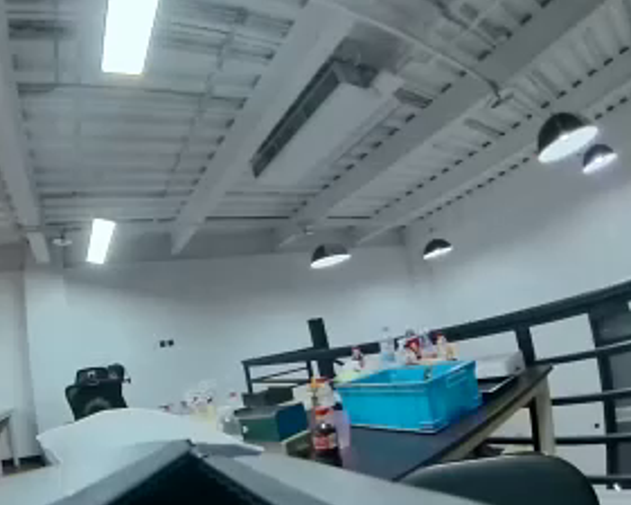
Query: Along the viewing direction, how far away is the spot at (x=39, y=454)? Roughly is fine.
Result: 284 cm
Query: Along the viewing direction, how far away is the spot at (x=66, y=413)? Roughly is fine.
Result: 316 cm
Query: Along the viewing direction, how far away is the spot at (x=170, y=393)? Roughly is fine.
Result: 417 cm
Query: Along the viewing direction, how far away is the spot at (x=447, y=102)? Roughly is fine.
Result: 343 cm
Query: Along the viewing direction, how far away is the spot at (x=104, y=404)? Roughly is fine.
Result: 252 cm
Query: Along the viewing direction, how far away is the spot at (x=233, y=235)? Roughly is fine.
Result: 556 cm
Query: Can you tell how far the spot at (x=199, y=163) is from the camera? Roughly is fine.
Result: 336 cm
